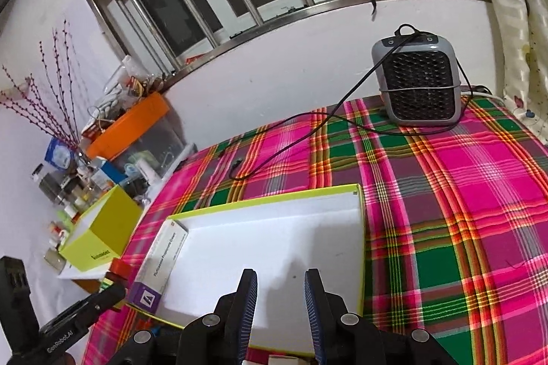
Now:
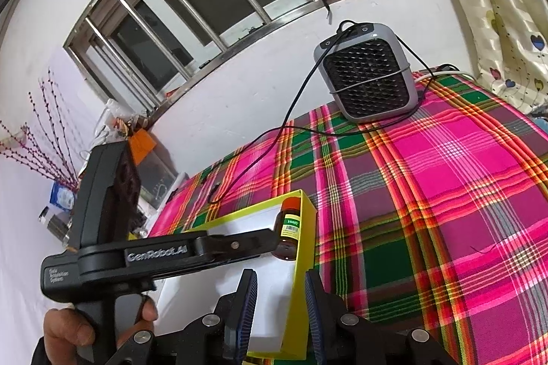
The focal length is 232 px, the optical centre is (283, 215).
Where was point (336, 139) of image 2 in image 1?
[377, 136]
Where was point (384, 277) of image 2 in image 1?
[436, 280]
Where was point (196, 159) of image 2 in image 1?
[210, 130]
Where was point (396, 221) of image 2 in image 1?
[444, 228]
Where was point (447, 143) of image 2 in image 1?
[486, 163]
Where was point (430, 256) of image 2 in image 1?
[474, 265]
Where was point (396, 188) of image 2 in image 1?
[443, 197]
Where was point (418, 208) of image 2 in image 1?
[464, 219]
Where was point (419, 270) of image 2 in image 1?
[466, 276]
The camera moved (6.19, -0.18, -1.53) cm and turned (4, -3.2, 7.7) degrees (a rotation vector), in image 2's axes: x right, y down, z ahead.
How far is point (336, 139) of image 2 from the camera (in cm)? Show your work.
Match in image 1: (377, 136)
Lens distortion: too large to triangulate
Depth ≈ 32.1 cm
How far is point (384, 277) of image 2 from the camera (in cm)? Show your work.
Match in image 1: (436, 280)
Lens distortion: too large to triangulate
Depth ≈ 15.5 cm
